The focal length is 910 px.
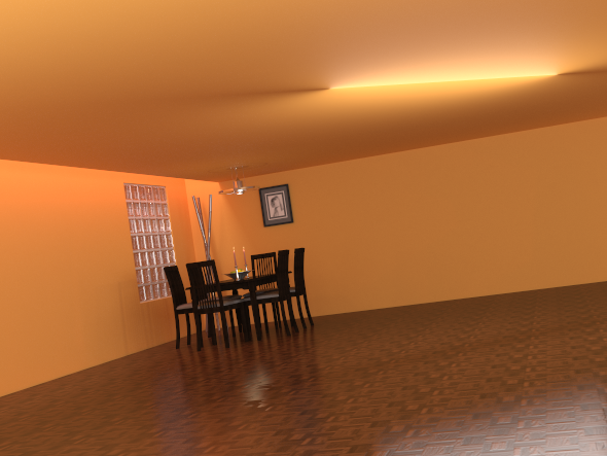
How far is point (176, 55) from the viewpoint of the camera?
412cm

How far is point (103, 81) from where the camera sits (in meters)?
4.45

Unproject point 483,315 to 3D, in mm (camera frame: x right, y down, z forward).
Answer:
(1535, 749, 7839)

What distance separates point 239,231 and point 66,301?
10.5ft

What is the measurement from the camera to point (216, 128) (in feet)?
21.3

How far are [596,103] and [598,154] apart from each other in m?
1.48

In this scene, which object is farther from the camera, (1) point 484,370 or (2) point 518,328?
(2) point 518,328

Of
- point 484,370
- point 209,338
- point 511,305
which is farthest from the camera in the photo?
point 209,338

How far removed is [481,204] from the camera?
1003 cm

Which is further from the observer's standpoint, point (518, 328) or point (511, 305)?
point (511, 305)

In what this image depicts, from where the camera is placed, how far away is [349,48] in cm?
452

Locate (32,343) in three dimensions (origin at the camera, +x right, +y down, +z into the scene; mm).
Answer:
(-2180, 926, 7285)

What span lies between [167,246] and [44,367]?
2.98 m

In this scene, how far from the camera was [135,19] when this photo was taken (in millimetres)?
3445

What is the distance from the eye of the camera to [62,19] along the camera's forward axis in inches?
130

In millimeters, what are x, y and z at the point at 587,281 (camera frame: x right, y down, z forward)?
(3019, 568, 9755)

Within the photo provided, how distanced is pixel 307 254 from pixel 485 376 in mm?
5984

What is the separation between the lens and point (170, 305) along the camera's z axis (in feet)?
32.8

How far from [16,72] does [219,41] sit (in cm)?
91

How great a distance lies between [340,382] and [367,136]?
366 cm

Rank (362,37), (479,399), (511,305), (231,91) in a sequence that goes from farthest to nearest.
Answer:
(511,305) > (231,91) > (362,37) > (479,399)

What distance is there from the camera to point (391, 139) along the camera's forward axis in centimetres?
888

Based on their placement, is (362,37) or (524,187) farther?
(524,187)
